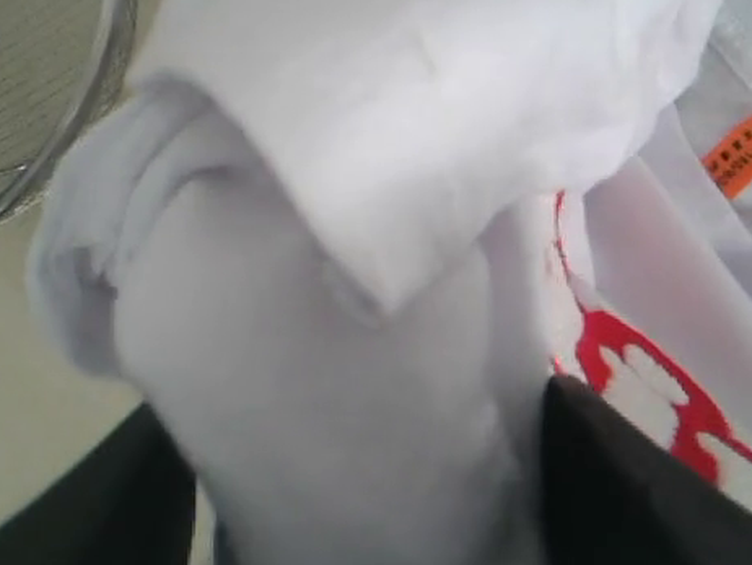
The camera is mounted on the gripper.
- depth of the orange neck tag
No need to be exact.
- 248 millimetres.
- Lining up with the orange neck tag — what's the left/right and up/down move for the gripper? No need to be exact.
- Right: 121 millimetres, up: 8 millimetres.
